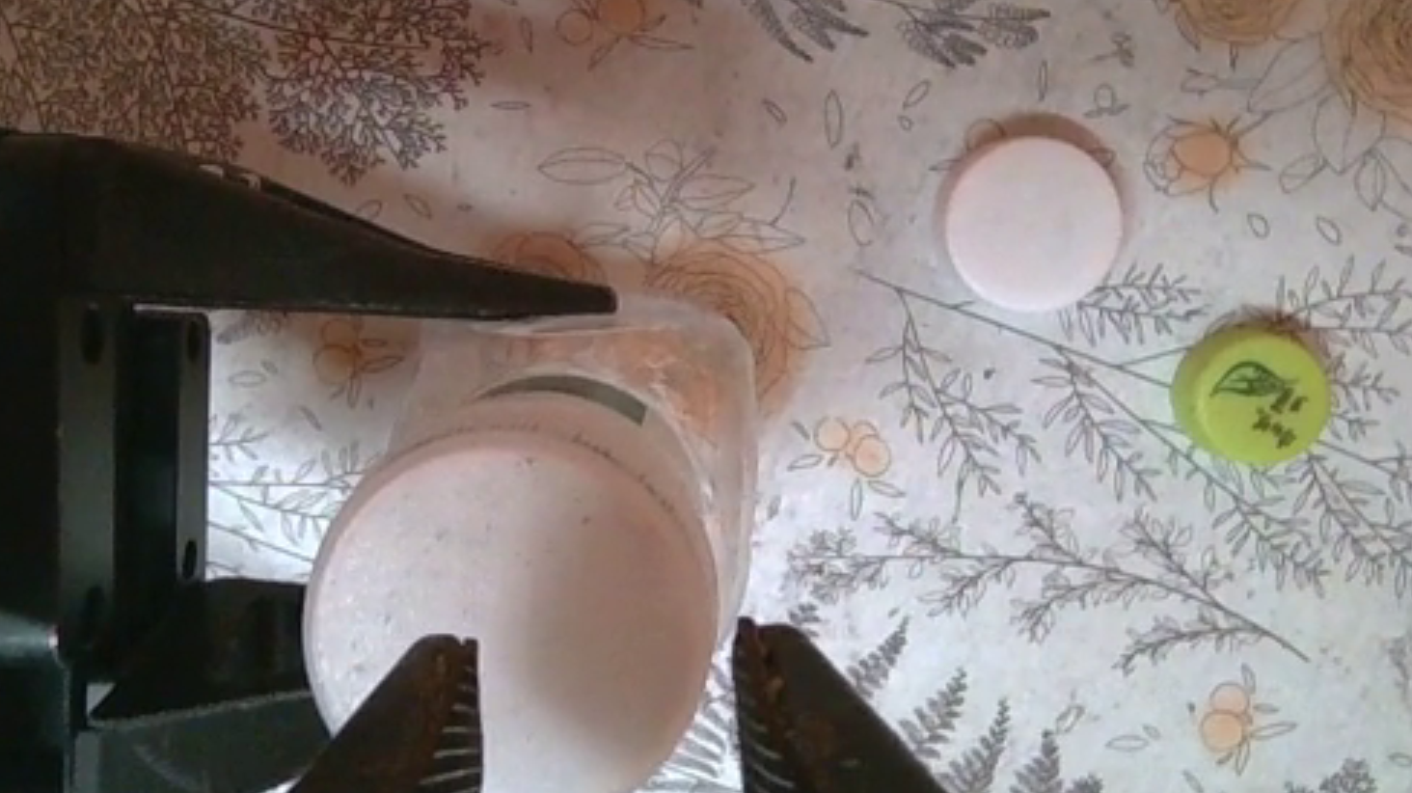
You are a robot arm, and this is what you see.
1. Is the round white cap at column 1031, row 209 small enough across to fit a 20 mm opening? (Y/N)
N
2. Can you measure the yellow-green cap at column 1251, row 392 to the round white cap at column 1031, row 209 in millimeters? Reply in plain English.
The straight-line distance between the yellow-green cap at column 1251, row 392 and the round white cap at column 1031, row 209 is 63 mm.
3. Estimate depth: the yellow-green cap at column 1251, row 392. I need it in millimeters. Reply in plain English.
The distance from the camera to the yellow-green cap at column 1251, row 392 is 246 mm.
